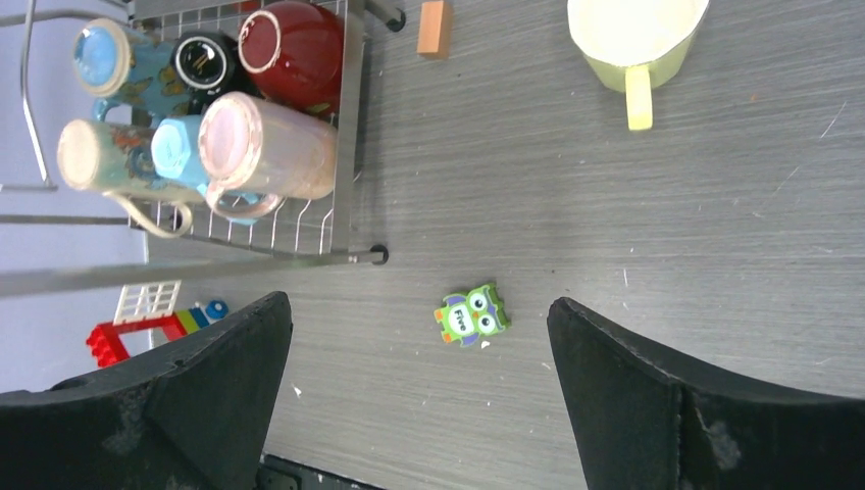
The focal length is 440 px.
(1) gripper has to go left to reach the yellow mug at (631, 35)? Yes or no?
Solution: no
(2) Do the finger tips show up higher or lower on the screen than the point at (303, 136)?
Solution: In the photo, the finger tips appear lower than the point at (303, 136).
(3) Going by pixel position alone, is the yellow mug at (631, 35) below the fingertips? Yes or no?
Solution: No.
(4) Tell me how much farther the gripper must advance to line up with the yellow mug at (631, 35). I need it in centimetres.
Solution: 20.5 cm from the fingertips.
